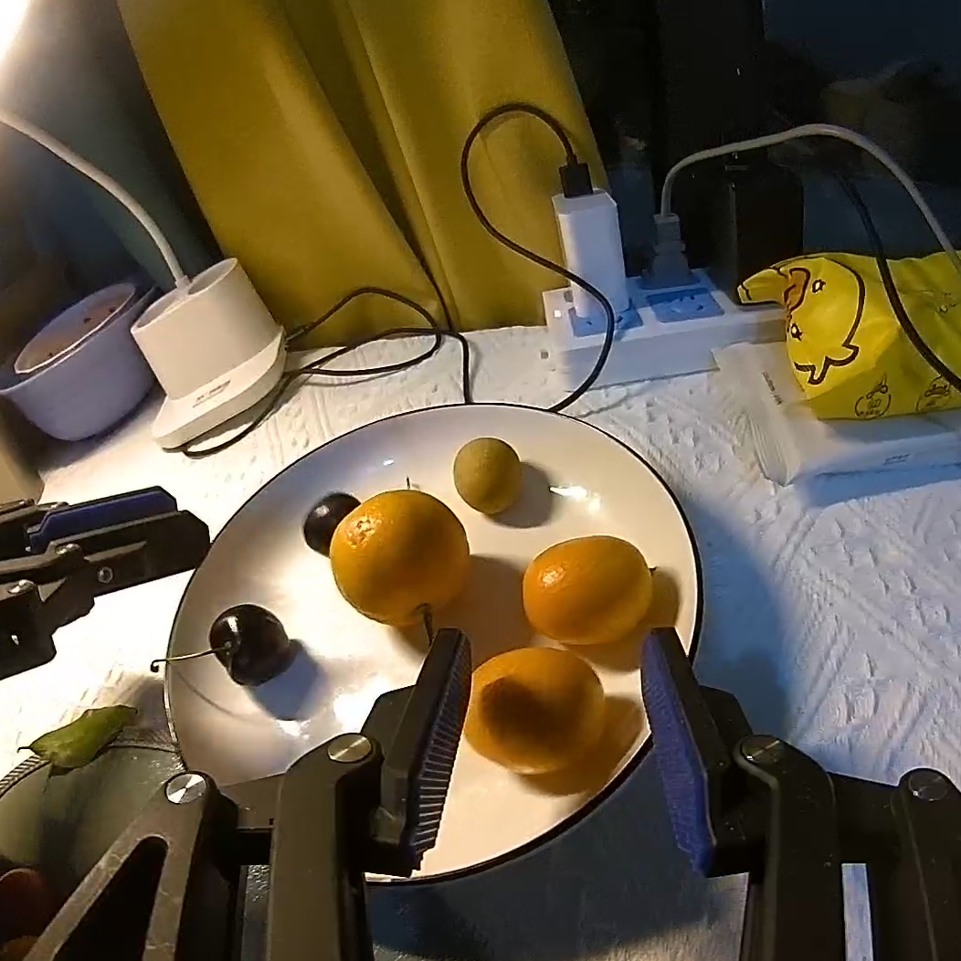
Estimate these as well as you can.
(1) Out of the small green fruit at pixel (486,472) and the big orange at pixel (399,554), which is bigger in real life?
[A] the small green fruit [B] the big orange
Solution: [B] the big orange
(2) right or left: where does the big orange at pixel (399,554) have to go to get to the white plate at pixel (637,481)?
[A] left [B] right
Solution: [B] right
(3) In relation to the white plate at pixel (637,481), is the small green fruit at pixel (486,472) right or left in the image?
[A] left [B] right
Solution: [A] left
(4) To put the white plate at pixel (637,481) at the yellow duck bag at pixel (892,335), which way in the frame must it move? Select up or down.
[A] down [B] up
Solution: [B] up
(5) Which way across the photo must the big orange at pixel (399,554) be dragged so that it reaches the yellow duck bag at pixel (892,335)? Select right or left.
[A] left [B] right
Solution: [B] right
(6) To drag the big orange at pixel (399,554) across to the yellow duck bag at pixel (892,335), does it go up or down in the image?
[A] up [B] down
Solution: [A] up
